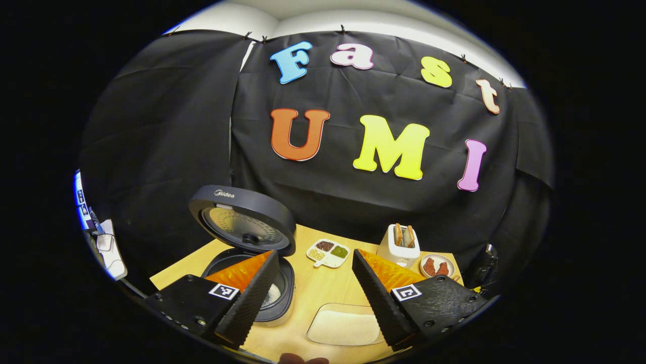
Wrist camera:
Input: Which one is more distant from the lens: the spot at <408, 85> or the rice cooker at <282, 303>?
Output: the spot at <408, 85>
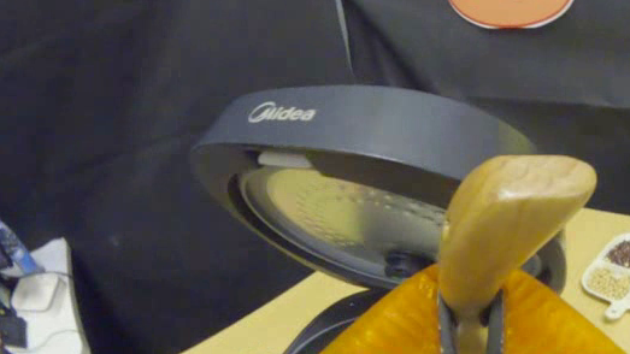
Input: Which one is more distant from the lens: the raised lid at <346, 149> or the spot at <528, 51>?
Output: the spot at <528, 51>
